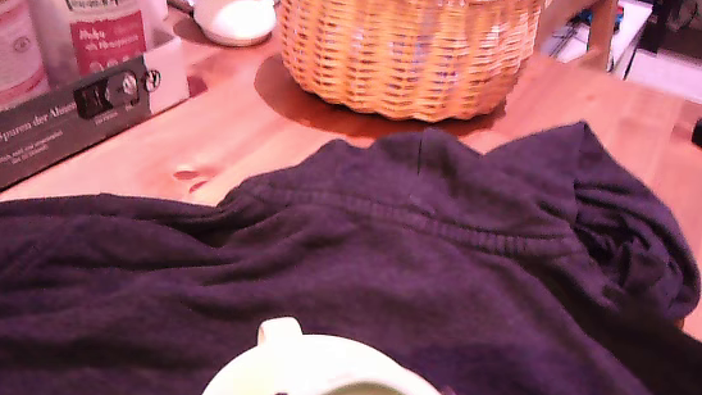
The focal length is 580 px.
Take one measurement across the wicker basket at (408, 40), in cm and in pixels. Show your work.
Physical size ≈ 21.4 cm
Opposite edges: (281, 45), (533, 45)
Apparent size = 533 - 281 = 252 px
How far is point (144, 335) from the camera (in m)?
0.290
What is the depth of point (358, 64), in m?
0.466
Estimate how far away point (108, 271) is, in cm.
32.8
